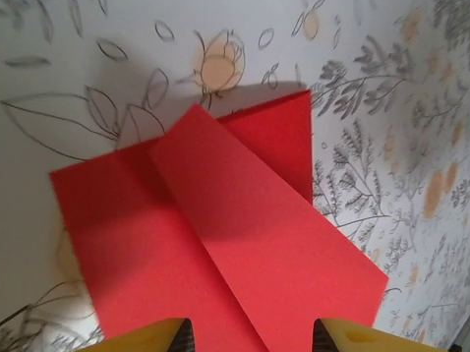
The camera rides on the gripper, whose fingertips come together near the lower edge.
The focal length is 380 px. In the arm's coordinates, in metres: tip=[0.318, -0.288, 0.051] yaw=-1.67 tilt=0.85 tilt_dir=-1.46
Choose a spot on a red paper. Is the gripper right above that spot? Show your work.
Red paper: pixel (289, 267)
Going straight down, the gripper lands at: (172, 290)
Error right in the image ≈ 0.032 m
Error up in the image ≈ 0.000 m
Image right, in the arm's axes = (cos(yaw), sin(yaw)) = (cos(-1.67), sin(-1.67)) = (-0.099, -0.995)
Image up, in the arm's axes = (-sin(yaw), cos(yaw)) = (0.995, -0.099)
Move = error right * image right + error up * image up = 0.032 * (-0.099, -0.995) + 0.000 * (0.995, -0.099) = (-0.003, -0.032) m
Goal = tip + move = (0.318, -0.288) + (-0.003, -0.032) = (0.315, -0.320) m
Distance to move = sqrt((-0.003)^2 + (-0.032)^2) = 0.032 m
Lined up (within 0.02 m)? 0.032 >= 0.02, so no
